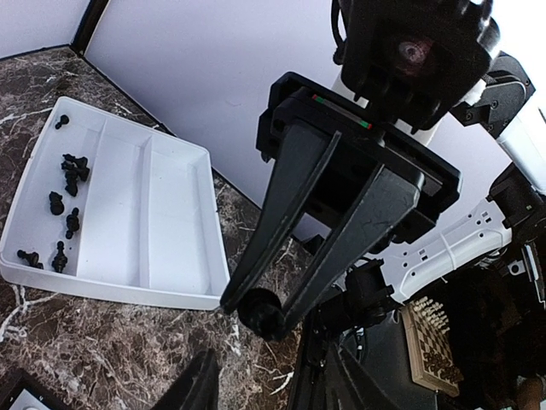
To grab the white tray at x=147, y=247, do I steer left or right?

left

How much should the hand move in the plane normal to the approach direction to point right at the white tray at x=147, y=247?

144 millimeters left, 89 millimeters down

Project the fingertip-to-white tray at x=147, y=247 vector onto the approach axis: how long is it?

214 millimeters

